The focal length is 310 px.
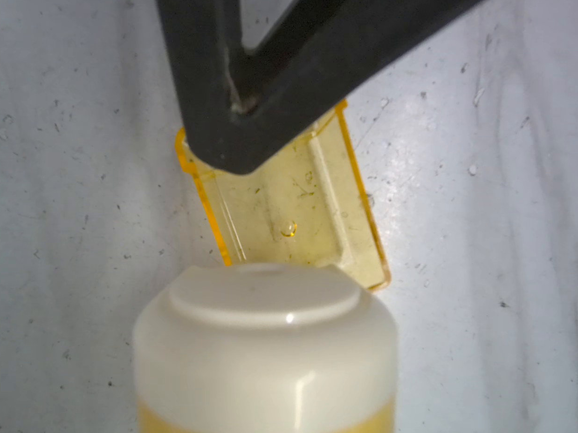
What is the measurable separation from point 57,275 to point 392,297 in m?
0.128

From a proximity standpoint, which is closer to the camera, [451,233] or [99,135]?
[99,135]

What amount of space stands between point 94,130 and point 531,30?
0.165 meters

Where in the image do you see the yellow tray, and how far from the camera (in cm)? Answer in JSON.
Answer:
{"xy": [300, 210], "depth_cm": 12.0}

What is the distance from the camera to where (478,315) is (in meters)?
0.133

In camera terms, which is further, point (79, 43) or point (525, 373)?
point (525, 373)

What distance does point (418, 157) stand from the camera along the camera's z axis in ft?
0.417

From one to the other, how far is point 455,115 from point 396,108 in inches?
0.89

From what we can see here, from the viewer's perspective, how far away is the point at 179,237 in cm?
11.3

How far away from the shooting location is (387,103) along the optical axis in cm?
12.5

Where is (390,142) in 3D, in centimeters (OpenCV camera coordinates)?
(3.7, -2.5, 12.5)

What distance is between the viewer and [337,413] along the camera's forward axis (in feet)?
0.205

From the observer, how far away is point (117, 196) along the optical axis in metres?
0.110

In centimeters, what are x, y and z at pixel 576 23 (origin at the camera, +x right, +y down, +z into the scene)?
(10.6, -6.7, 13.5)

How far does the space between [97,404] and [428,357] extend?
0.132m

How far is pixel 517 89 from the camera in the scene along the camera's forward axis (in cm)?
13.2

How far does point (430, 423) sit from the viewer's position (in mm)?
132

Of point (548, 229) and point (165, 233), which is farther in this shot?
point (548, 229)
